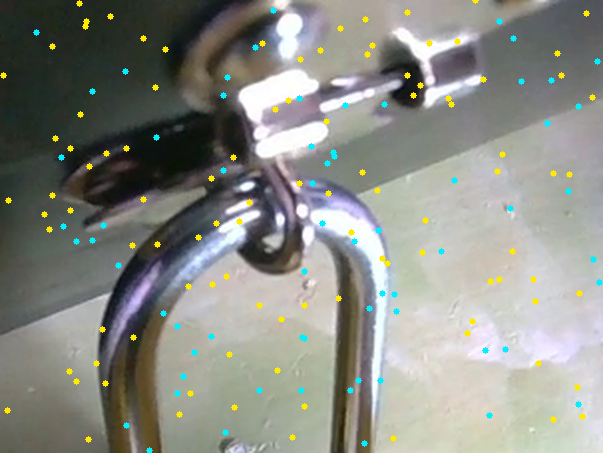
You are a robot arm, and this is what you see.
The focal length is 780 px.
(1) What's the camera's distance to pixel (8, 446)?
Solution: approx. 9.3 centimeters
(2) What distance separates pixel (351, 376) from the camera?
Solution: approx. 6.7 centimeters
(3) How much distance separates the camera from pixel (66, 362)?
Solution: approx. 9.9 centimeters
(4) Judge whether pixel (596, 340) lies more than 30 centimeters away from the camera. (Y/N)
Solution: N
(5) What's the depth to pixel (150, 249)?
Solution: approx. 5.0 centimeters
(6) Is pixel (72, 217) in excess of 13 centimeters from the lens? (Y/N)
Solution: N
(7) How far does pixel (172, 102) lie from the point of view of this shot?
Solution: approx. 5.0 centimeters
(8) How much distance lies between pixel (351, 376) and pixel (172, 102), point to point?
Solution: approx. 3.0 centimeters
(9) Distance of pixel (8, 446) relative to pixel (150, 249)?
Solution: approx. 5.6 centimeters
